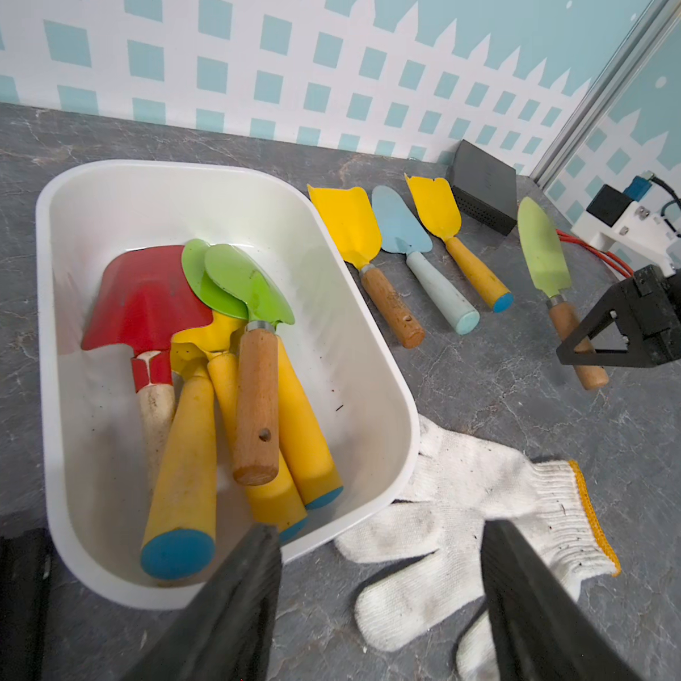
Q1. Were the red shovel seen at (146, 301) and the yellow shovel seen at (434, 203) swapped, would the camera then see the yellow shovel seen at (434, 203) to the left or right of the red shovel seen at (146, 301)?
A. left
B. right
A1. A. left

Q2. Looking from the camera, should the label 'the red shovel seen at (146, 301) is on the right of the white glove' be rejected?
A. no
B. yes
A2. B. yes

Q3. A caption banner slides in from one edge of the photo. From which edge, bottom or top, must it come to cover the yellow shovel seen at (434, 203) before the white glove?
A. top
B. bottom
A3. A. top

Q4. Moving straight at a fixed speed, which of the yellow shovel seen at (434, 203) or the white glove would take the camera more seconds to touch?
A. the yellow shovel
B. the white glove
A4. A. the yellow shovel

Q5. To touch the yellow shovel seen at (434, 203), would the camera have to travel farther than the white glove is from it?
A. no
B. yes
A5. B. yes

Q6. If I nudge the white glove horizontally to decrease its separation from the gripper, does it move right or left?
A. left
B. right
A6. A. left

